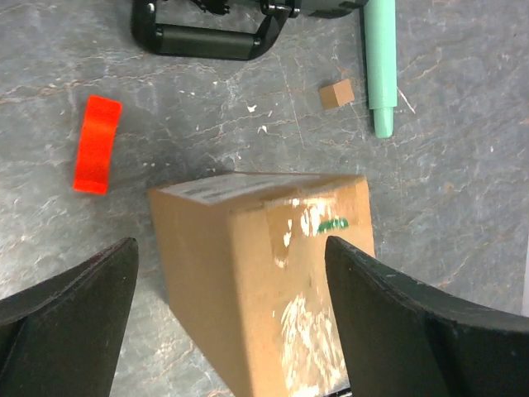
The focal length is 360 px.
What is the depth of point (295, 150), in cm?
39.8
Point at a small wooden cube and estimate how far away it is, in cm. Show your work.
Location: (337, 95)
Edge pixels: (321, 99), (351, 90)
Size in the image = sqrt((351 - 321)**2 + (99 - 90)**2) = 31 px
Real size ~ 3.3 cm
Depth = focal length * real size / size in the image = 360 * 3.3 / 31 = 38.3 cm
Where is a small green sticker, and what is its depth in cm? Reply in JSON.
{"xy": [337, 223], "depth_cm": 19.7}
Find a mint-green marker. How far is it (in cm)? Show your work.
Location: (381, 32)
Edge pixels: (367, 69), (396, 68)
Size in the image = sqrt((396 - 367)**2 + (69 - 68)**2) = 29 px
Real size ~ 3.2 cm
Depth = focal length * real size / size in the image = 360 * 3.2 / 29 = 39.7 cm
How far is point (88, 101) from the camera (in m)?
0.28
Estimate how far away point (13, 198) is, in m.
0.28
